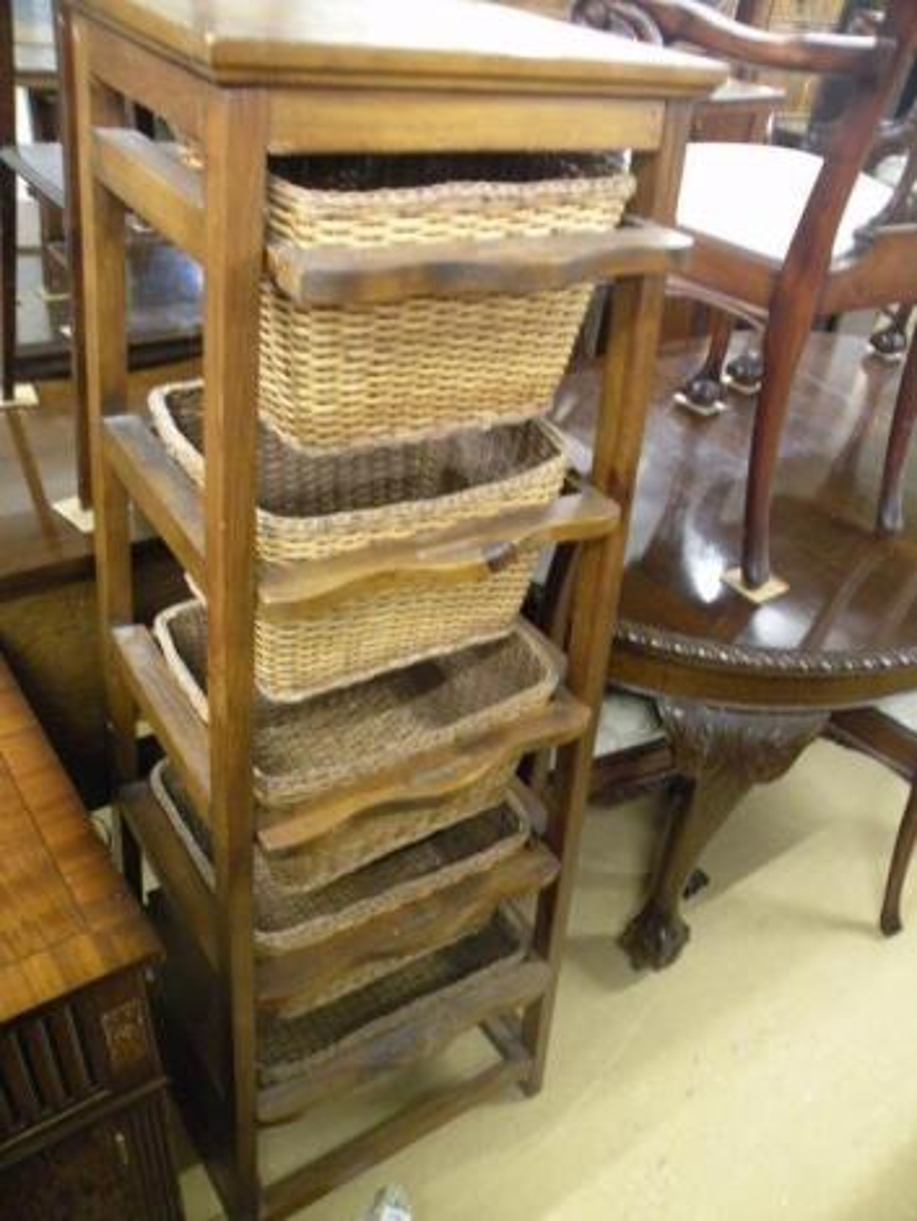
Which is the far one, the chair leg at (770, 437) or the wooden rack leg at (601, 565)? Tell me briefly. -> I'd go with the chair leg.
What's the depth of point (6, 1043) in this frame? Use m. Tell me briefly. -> Maybe 1.60 m.
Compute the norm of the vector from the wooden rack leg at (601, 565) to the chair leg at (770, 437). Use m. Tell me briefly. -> 0.41 m or so.
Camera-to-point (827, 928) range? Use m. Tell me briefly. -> I'd estimate 2.65 m.
